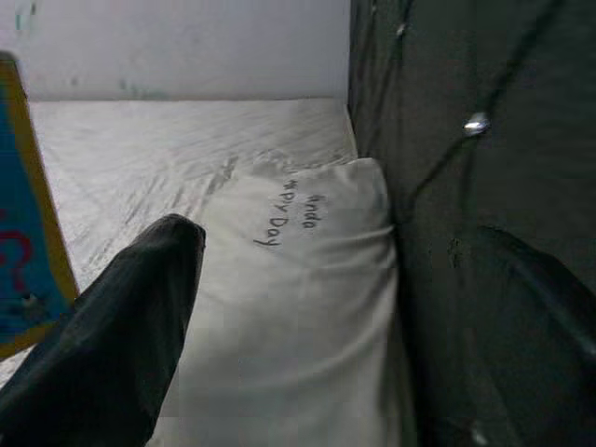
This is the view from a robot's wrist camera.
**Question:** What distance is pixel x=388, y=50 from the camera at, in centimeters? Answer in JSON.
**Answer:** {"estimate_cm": 59.4}

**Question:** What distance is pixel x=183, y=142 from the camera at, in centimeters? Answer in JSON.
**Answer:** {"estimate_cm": 109.9}

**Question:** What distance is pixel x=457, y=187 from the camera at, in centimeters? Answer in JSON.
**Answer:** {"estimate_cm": 30.0}

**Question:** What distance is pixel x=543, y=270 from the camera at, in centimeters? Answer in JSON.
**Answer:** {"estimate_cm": 7.3}

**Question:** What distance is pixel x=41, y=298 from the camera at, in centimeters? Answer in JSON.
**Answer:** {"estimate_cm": 26.3}

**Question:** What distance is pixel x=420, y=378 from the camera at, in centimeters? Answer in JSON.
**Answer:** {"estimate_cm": 38.9}

